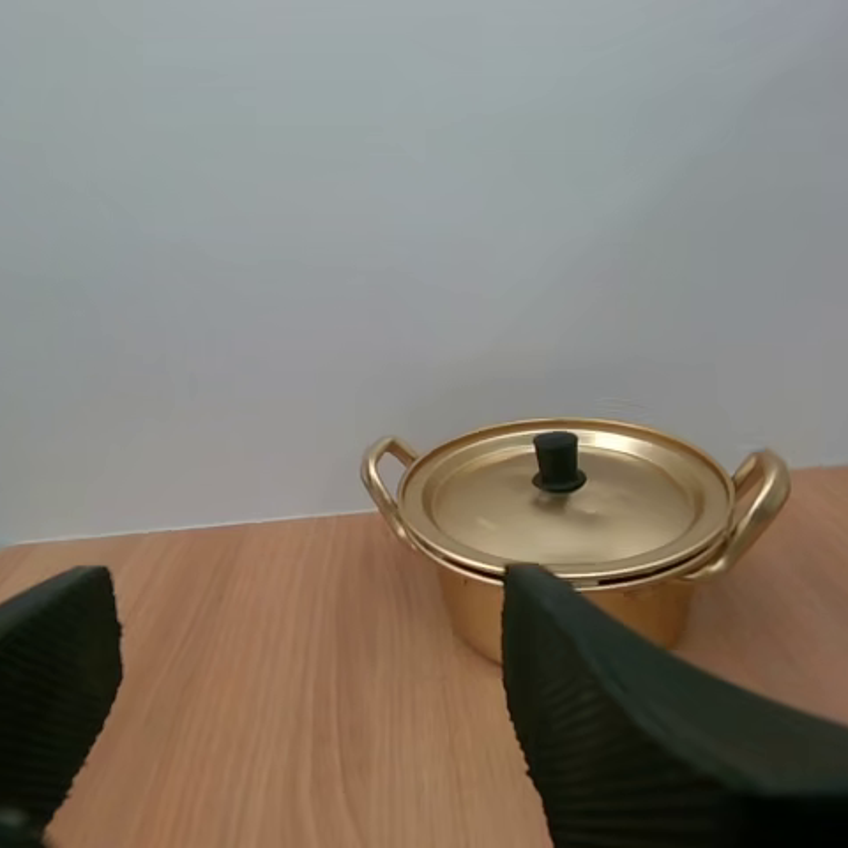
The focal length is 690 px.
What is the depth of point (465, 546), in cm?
31.8
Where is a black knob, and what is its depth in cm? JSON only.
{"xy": [559, 476], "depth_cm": 34.7}
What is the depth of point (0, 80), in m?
0.406
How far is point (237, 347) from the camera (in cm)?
46.5
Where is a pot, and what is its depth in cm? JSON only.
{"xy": [613, 504], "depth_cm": 33.2}
